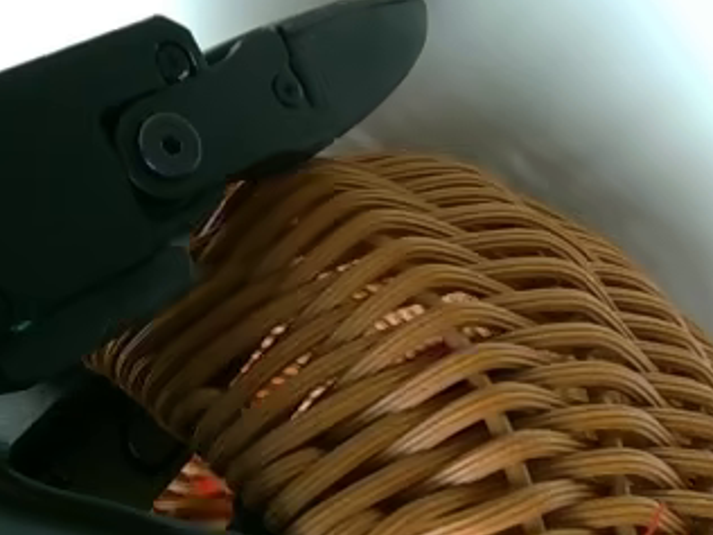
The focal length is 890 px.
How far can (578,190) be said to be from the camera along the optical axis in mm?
183

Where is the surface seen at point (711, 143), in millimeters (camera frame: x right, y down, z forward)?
(65, -23, 166)

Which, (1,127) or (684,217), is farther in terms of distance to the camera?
(684,217)

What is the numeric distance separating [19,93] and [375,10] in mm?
51

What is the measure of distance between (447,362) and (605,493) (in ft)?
0.082

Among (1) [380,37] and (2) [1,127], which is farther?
(1) [380,37]

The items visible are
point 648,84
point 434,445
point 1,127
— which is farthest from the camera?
point 648,84

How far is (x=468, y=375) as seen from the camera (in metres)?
0.107

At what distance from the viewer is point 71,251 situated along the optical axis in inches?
3.35

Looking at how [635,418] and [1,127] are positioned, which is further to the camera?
[635,418]

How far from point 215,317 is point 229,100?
2.9 cm

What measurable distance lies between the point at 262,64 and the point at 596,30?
0.242 feet

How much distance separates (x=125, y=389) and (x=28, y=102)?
1.60 inches

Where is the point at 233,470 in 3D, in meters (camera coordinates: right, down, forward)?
(-0.015, 0.024, 0.104)

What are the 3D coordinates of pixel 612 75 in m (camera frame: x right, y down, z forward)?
(0.045, -0.033, 0.159)

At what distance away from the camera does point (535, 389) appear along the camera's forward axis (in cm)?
10.9

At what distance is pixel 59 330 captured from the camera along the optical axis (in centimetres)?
8.9

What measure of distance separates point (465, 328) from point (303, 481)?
28mm

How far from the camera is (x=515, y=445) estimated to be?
4.11 inches

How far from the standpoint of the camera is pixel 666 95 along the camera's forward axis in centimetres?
16.0

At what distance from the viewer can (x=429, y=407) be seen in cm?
10.5

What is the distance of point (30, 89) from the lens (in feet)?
0.282

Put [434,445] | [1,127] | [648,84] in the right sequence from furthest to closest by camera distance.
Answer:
[648,84] > [434,445] > [1,127]
